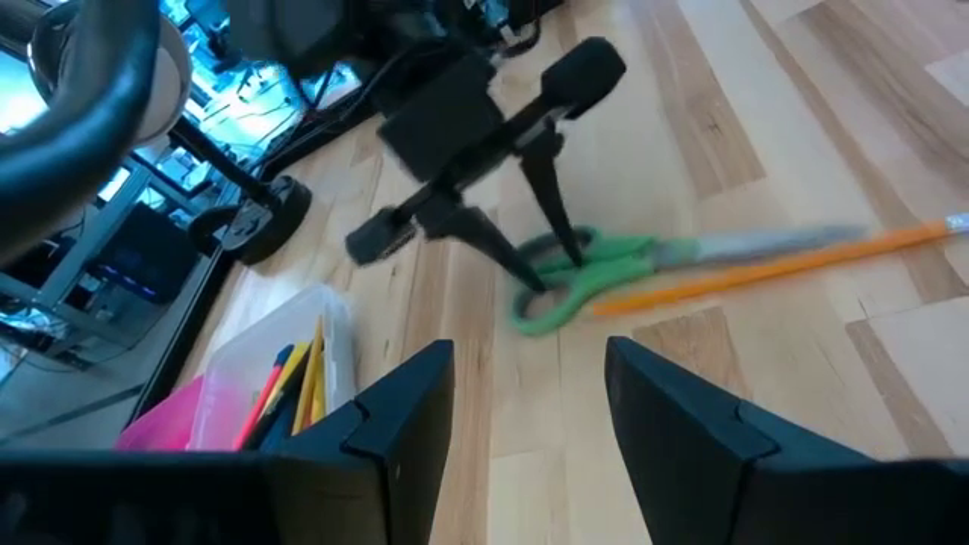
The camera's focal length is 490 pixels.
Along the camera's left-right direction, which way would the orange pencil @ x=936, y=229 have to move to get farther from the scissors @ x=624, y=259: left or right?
Right.
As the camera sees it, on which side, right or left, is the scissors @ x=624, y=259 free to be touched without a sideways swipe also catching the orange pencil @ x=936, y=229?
Left.
